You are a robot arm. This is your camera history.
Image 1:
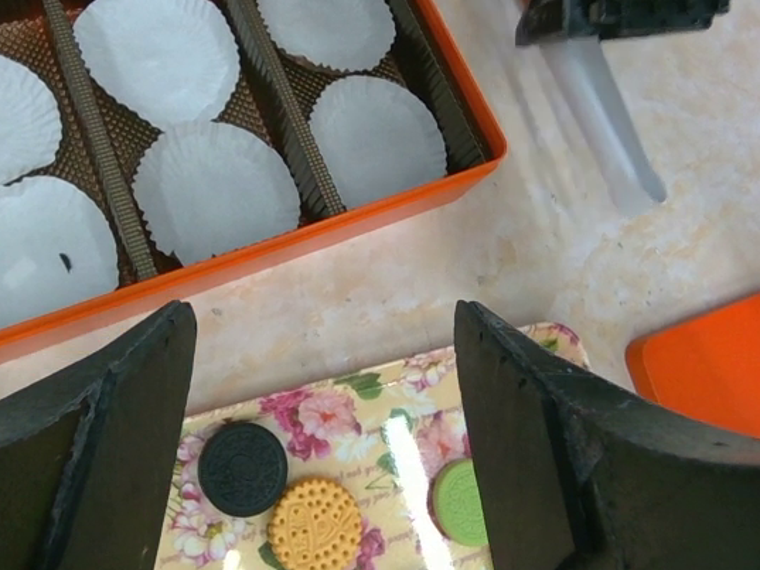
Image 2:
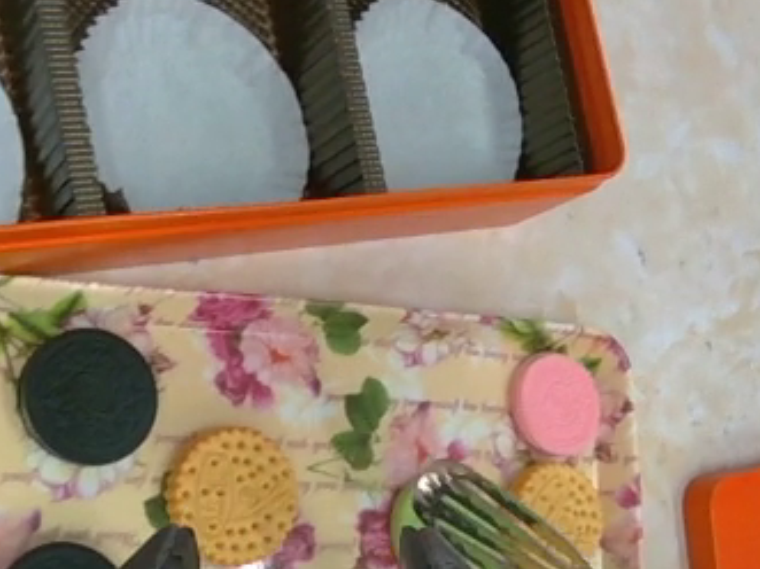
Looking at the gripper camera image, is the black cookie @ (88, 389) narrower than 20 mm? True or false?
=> False.
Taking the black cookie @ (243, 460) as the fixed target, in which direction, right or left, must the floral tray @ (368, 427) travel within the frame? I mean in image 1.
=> Left.
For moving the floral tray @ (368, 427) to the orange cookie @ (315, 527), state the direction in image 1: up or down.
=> Down.
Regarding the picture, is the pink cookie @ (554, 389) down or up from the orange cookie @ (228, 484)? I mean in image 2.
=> Up.
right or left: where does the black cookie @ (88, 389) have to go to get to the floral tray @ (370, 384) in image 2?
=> Right.
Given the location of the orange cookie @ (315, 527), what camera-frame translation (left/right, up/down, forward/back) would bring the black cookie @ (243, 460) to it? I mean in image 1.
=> Right 36 mm; down 34 mm; back 2 mm.
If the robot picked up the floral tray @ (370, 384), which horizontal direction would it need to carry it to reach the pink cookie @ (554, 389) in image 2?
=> Right.
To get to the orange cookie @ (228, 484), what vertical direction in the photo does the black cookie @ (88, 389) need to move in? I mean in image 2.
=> Down.
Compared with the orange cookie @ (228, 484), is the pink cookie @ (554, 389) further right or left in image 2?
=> Right.
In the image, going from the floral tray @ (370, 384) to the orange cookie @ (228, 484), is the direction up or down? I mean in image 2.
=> Down.
